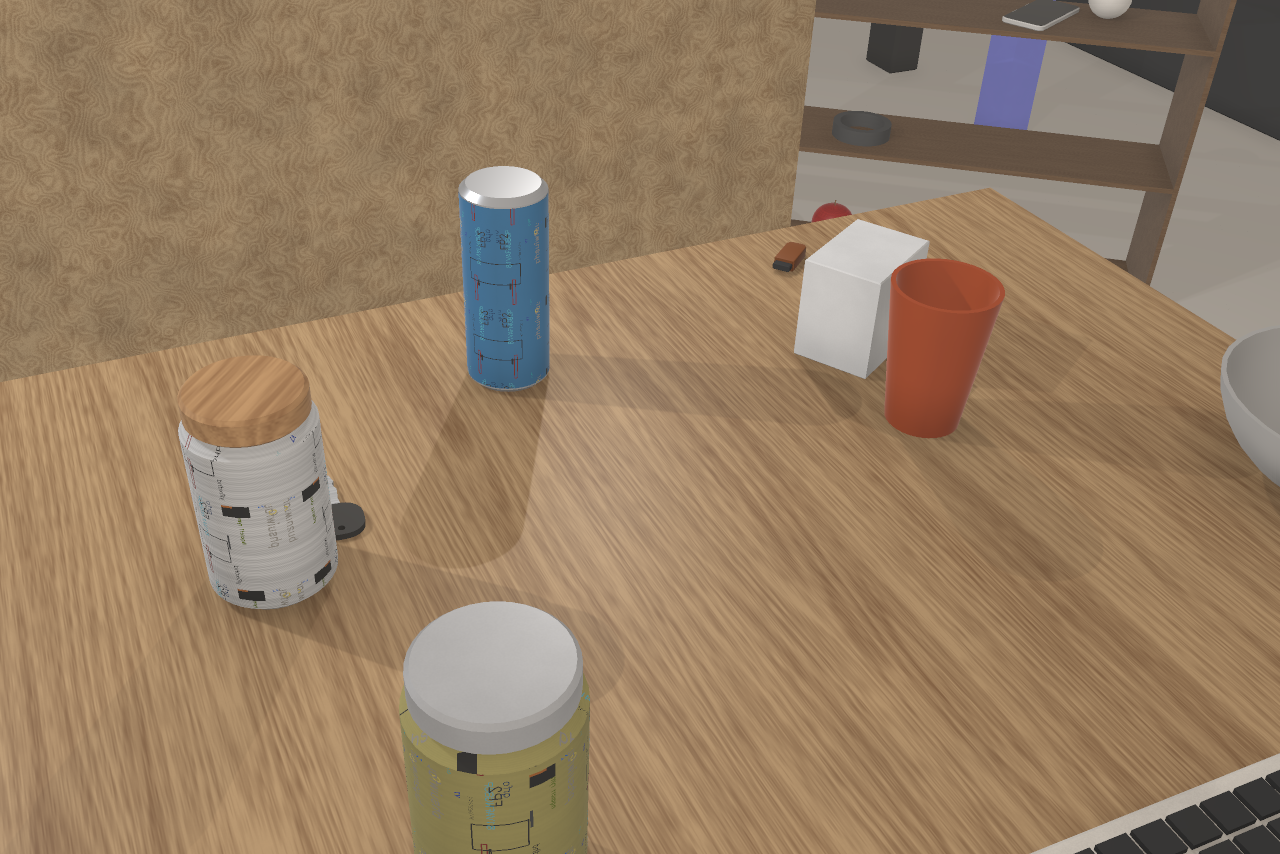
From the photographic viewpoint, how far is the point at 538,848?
17.95 inches

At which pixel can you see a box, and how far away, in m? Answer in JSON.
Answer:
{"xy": [852, 296], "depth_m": 0.809}

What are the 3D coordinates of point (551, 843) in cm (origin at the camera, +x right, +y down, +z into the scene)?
(-3.2, 15.1, 45.9)

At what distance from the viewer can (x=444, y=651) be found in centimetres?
44.4

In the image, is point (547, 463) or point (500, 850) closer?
point (500, 850)

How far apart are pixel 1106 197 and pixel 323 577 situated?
227.9 centimetres

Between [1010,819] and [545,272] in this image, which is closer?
[1010,819]

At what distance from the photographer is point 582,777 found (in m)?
0.461

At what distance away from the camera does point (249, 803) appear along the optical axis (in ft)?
1.782

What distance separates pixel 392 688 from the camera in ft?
1.967

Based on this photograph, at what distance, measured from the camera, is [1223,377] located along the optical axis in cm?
74.2

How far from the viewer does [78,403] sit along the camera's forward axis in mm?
780

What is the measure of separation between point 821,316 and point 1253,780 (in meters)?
0.388

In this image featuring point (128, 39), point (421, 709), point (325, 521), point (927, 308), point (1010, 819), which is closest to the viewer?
point (421, 709)

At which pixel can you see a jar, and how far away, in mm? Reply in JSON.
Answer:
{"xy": [258, 480], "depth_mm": 587}

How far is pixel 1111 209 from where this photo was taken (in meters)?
2.517

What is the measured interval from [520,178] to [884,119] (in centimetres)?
155.2

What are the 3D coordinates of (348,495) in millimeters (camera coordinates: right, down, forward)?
(-165, 39, 717)

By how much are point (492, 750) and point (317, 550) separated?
9.47 inches
